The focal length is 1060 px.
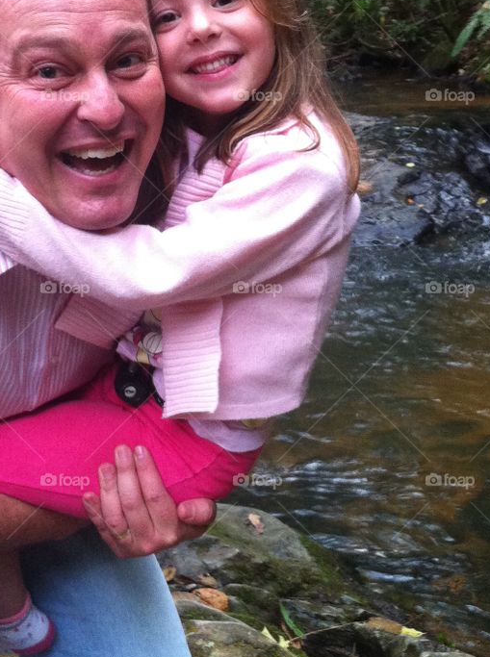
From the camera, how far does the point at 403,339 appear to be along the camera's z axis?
5.17 m

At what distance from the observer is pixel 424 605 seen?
3.29 meters

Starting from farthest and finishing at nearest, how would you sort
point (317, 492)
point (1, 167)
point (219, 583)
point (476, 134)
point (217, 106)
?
point (476, 134), point (317, 492), point (219, 583), point (217, 106), point (1, 167)

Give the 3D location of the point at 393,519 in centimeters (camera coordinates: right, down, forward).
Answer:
(51, 65, 370)

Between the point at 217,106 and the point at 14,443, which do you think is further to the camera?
the point at 217,106

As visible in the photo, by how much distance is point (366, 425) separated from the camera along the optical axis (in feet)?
14.2

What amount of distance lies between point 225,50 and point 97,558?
86cm

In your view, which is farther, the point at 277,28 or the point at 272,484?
the point at 272,484

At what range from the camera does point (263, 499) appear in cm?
385

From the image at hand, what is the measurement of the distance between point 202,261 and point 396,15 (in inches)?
388

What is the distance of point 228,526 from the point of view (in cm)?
343

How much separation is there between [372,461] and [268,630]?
47.9 inches

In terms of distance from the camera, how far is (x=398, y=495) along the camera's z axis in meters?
3.82

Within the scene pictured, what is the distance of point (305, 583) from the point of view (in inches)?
128

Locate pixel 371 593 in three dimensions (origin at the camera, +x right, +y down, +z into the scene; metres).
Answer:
(0.39, 0.81, 3.34)

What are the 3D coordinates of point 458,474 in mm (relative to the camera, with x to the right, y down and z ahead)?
(775, 527, 3922)

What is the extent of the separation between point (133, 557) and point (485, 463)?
2655 mm

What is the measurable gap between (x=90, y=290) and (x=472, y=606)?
7.27ft

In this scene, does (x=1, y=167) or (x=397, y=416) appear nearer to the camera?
(x=1, y=167)

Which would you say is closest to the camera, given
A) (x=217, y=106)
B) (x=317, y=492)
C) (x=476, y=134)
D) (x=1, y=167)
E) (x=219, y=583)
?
(x=1, y=167)

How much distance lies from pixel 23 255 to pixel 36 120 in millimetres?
182

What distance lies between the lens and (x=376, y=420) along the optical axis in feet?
14.3

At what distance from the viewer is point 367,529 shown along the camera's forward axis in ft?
12.0
